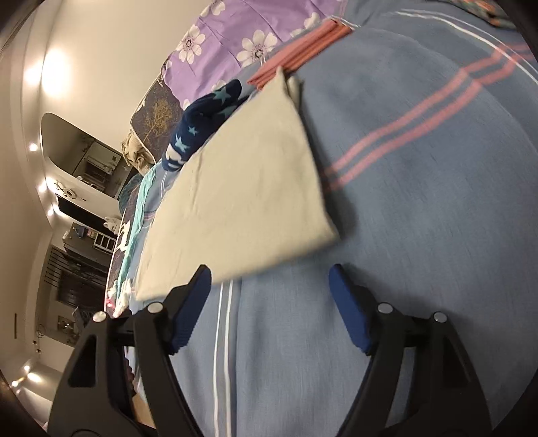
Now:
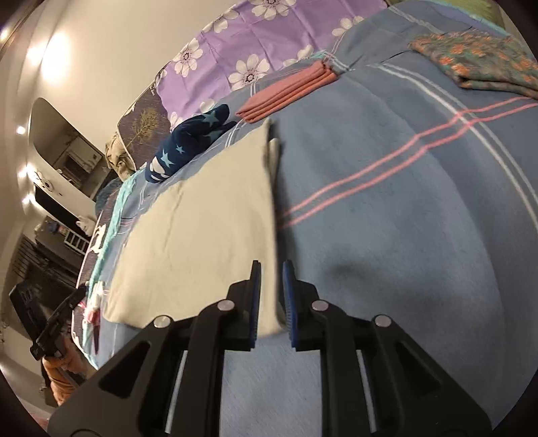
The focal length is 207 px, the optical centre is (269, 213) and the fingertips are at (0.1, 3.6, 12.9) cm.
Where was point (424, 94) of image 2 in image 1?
[455, 31]
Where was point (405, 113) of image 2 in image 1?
[441, 49]
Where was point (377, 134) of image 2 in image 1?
[416, 72]
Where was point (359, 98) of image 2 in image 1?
[385, 41]
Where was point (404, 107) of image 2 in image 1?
[438, 43]
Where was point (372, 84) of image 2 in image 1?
[395, 28]
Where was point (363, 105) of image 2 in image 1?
[392, 46]
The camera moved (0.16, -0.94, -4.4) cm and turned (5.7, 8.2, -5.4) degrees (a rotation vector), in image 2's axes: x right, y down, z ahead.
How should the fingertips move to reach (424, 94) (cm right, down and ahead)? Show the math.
Same point in image 1: (455, 31)
Lens distortion: too large to triangulate
Depth by eye: about 13.8 cm
Right of the camera: about 15.6 cm
Down from the camera: about -12.0 cm
Offset = (right, down, depth) - fingertips = (15.6, -12.0, 13.8) - (0.1, 3.6, 12.9) = (15.5, -15.6, 0.9) cm
Between the fingers? no
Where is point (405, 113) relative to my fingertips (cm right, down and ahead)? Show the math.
Same point in image 1: (441, 49)
Lens distortion: too large to triangulate
Depth by eye: about 14.9 cm
Right of the camera: about 12.9 cm
Down from the camera: about -9.5 cm
Offset = (right, down, depth) - fingertips = (12.9, -9.5, 14.9) - (0.1, 3.6, 12.9) = (12.8, -13.1, 2.0) cm
Between the fingers? no
